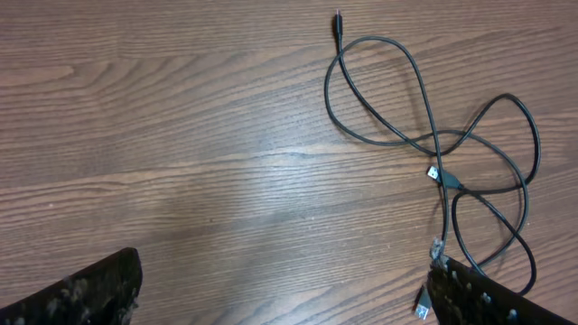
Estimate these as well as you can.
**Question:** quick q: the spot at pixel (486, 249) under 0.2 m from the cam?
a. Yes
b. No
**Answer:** b

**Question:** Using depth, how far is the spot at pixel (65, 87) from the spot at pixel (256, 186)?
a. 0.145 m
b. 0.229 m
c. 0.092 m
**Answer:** b

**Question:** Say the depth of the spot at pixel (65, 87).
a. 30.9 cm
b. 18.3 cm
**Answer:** a

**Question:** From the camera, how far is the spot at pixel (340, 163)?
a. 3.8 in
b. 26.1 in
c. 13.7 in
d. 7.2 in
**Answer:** c

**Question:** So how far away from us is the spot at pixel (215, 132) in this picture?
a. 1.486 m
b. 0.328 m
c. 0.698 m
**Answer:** b

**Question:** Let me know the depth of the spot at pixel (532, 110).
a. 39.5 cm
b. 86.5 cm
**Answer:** a

